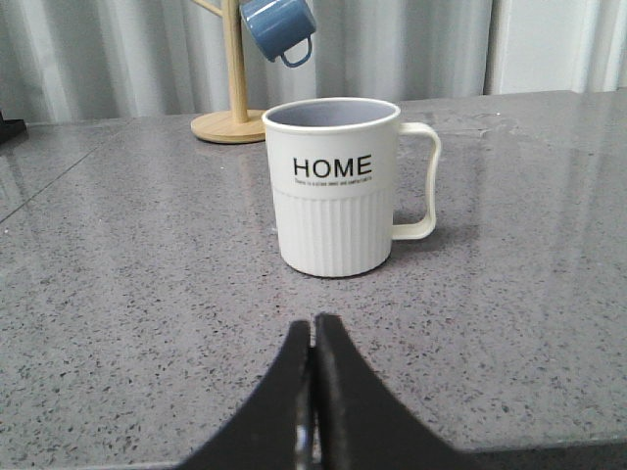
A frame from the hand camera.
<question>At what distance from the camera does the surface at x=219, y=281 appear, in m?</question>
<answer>~0.305 m</answer>
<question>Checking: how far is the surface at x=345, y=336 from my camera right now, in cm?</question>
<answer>~10.2 cm</answer>
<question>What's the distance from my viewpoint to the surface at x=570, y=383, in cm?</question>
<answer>~21.3 cm</answer>
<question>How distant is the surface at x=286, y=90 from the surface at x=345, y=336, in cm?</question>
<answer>~71.2 cm</answer>
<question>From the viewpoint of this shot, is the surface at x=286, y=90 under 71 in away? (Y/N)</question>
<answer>Y</answer>
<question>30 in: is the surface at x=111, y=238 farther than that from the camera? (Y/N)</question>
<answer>N</answer>
